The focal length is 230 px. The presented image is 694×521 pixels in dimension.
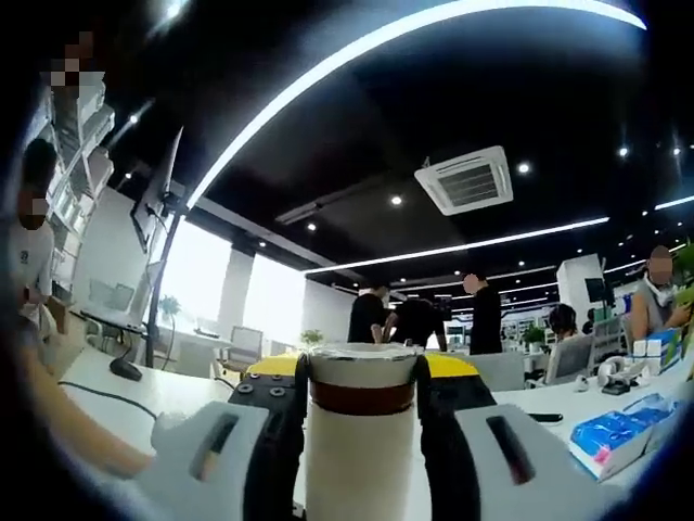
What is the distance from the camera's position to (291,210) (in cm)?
359.7

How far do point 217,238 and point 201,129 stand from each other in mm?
2613

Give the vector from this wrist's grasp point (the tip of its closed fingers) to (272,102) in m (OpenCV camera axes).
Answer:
(-0.703, -1.263, 1.321)

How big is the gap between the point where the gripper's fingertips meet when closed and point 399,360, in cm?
3.2

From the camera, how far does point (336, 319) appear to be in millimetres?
6075

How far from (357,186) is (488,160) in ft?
5.607

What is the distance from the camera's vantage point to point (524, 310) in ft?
16.463

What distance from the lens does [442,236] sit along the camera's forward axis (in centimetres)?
388.9

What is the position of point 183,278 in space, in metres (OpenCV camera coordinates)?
(-3.211, 0.458, 3.274)

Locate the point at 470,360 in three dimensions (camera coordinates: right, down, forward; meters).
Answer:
(0.556, 0.539, 0.960)

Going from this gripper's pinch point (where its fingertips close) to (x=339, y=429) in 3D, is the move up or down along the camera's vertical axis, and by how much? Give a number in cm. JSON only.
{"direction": "down", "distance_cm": 2.8}

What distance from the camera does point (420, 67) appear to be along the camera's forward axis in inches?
56.26

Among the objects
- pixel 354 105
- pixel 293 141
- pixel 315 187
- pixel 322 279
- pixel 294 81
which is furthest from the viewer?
pixel 322 279

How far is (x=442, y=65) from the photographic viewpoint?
1.360m

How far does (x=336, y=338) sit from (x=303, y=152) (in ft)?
15.903

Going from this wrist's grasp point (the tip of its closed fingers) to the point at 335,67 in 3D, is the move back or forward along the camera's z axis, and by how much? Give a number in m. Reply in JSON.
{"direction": "forward", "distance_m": 1.074}

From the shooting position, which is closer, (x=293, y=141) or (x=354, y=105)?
(x=354, y=105)

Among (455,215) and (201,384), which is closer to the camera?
(201,384)

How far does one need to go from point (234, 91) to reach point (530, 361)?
4.103 meters

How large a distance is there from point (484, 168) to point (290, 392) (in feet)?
8.218

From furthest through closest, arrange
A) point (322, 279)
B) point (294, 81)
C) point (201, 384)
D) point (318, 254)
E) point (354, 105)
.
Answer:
point (322, 279), point (318, 254), point (354, 105), point (294, 81), point (201, 384)

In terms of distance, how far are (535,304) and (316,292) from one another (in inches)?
242.49

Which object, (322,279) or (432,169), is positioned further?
(322,279)

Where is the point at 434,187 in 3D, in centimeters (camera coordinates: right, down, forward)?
(83.6, -73.7, 238.2)

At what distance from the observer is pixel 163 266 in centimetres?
60.9

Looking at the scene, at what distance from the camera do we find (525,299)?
5.281 meters

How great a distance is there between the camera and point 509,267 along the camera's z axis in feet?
15.655
